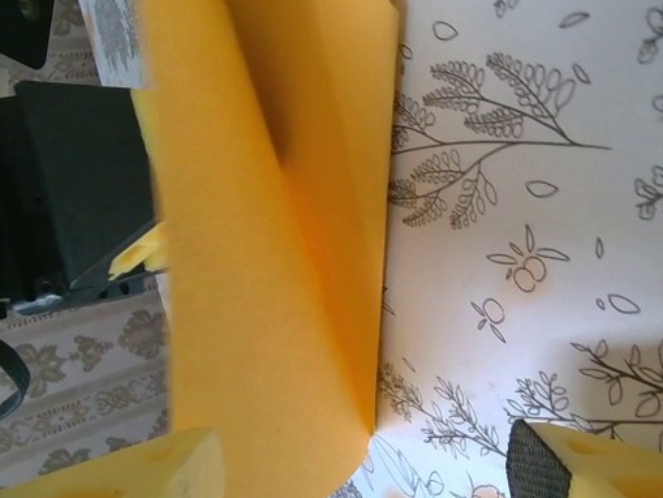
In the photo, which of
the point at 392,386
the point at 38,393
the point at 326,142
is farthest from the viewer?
the point at 38,393

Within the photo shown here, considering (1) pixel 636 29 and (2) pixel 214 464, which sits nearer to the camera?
(1) pixel 636 29

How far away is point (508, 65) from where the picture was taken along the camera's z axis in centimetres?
8.7

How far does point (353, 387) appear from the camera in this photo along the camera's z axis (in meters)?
0.158

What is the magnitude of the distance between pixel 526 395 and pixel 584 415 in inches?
0.54

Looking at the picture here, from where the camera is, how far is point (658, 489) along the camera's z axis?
0.063 metres

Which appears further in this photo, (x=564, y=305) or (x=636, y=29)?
(x=564, y=305)

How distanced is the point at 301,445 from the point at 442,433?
0.039 metres

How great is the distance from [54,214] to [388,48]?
0.336ft

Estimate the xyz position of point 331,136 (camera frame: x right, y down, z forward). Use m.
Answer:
(0.000, -0.029, 0.133)

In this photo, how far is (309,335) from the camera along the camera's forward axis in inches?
5.50

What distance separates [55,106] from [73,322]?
0.586 meters

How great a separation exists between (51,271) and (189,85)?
8.1 cm

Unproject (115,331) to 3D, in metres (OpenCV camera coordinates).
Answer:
(-0.282, 0.109, 0.681)

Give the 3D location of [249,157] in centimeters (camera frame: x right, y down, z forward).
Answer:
(-2.0, -2.2, 12.4)

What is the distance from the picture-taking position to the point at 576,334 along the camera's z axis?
0.291 feet

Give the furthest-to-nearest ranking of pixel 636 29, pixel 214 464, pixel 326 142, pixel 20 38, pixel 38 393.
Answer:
pixel 38 393, pixel 20 38, pixel 326 142, pixel 214 464, pixel 636 29

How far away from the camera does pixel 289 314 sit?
0.134m

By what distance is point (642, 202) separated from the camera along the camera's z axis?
0.072m

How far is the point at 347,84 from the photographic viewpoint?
0.408 feet

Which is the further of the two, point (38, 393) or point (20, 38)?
point (38, 393)

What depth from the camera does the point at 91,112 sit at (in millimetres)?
147

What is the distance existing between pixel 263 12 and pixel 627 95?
101 millimetres
